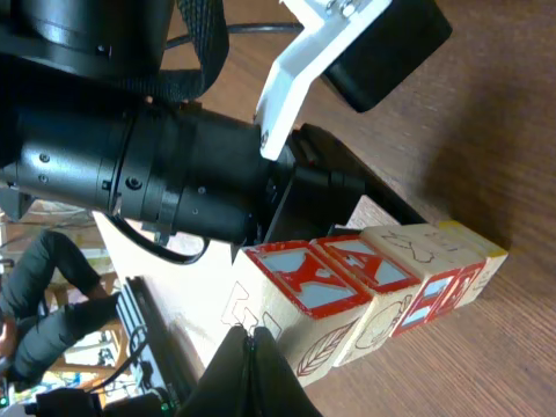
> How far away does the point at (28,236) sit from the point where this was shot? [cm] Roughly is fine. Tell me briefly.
The point at (28,236) has a depth from the camera of 192cm.
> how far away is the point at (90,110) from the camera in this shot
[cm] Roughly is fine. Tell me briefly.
From where the picture was taken, the point at (90,110) is about 14cm away.
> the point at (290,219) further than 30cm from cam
no
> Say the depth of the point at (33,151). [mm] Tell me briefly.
The estimated depth of the point at (33,151) from the camera is 132mm.
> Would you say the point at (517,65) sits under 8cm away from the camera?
no
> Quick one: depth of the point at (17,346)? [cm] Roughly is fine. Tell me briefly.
The point at (17,346) sits 137cm from the camera.
